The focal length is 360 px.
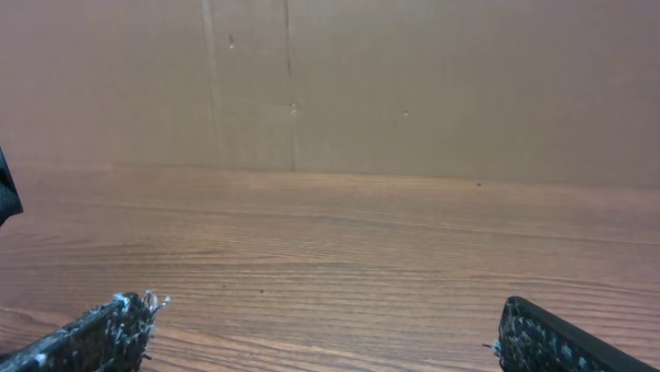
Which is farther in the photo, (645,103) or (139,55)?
(139,55)

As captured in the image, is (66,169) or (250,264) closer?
(250,264)

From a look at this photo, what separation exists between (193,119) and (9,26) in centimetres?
37.7

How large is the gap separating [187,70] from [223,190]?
22.5 centimetres

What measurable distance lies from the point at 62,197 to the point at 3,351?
0.340 m

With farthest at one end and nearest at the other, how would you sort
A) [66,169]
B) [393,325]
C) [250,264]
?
[66,169] > [250,264] > [393,325]

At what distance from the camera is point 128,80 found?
0.644m

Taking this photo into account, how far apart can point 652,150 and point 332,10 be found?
0.537 metres

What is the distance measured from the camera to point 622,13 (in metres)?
0.481

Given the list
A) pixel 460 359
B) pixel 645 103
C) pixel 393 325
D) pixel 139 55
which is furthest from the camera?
pixel 139 55

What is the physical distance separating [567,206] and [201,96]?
2.032 ft

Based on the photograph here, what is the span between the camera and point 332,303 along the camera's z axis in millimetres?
354

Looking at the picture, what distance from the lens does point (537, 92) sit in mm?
538

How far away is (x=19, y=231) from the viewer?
0.491 meters

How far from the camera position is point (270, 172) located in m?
0.659

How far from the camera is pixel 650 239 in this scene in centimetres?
43.7

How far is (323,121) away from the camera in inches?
24.18

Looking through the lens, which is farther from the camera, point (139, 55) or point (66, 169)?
point (66, 169)

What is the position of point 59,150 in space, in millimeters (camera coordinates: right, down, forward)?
(-565, -74, 733)

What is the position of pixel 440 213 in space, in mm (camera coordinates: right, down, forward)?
(158, 40, 506)

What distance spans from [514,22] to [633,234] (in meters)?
0.326

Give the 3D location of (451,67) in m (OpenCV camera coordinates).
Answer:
(0.188, -0.183, 0.545)

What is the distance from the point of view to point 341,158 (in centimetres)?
63.4
